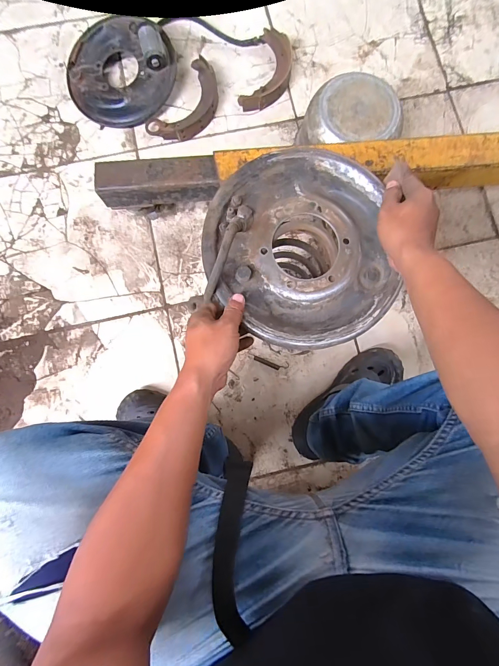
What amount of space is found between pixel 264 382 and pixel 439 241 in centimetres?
53.1

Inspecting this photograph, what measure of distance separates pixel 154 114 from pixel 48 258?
428 millimetres

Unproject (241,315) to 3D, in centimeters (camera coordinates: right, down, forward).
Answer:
(-1.0, -2.2, 40.7)

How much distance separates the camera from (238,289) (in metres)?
0.43

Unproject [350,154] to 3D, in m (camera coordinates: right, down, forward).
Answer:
(0.190, -0.336, 0.609)

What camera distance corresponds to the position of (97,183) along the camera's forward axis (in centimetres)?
60.2

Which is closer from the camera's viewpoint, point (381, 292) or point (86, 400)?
point (381, 292)

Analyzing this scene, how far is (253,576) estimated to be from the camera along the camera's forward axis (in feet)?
1.04

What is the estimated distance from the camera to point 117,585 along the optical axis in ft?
0.76

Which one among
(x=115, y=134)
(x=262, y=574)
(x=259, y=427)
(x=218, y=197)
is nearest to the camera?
(x=262, y=574)

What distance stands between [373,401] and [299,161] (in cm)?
37.5

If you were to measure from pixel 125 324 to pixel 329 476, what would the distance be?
55.7cm

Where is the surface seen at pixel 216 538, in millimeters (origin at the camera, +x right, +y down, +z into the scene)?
(-33, 204, 321)

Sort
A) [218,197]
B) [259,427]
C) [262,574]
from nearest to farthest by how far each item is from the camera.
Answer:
1. [262,574]
2. [218,197]
3. [259,427]

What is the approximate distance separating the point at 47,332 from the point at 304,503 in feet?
2.16

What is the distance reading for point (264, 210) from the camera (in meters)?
0.44

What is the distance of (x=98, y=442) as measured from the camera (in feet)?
1.07

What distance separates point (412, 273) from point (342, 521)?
10.88 inches

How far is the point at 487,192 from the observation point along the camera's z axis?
2.573ft

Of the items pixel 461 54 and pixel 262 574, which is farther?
pixel 461 54

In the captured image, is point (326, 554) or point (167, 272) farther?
point (167, 272)

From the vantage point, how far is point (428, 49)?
82.0 cm

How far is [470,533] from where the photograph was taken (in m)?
0.32
